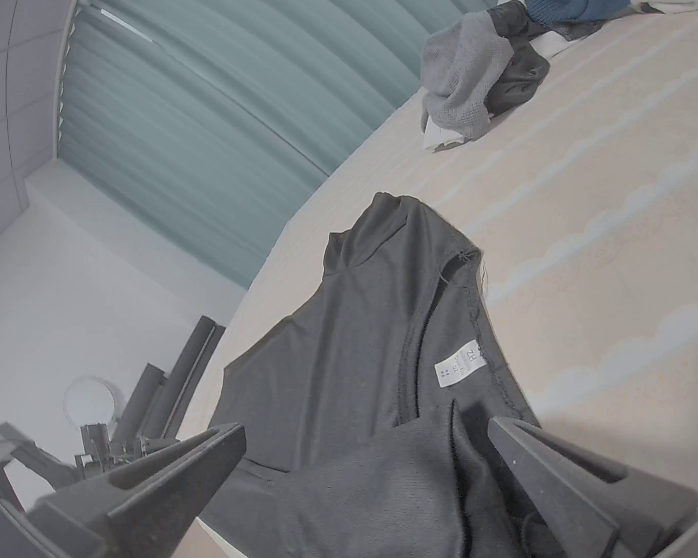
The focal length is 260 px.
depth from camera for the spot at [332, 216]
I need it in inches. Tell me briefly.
The camera is separated from the spot at [332, 216] by 27.2 inches.
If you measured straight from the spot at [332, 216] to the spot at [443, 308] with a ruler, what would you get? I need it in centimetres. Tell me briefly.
The straight-line distance between the spot at [332, 216] and the spot at [443, 308] is 55.0 centimetres.
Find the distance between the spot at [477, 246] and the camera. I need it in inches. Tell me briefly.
The range from the camera to the spot at [477, 246] is 7.8 inches.
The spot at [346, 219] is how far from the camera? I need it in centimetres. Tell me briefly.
Along the camera's viewing axis, the spot at [346, 219] is 55.9 centimetres out.
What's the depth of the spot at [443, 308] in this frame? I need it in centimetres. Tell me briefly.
From where the picture was taken, the spot at [443, 308] is about 18.6 centimetres away.
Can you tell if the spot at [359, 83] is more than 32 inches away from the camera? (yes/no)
Yes.
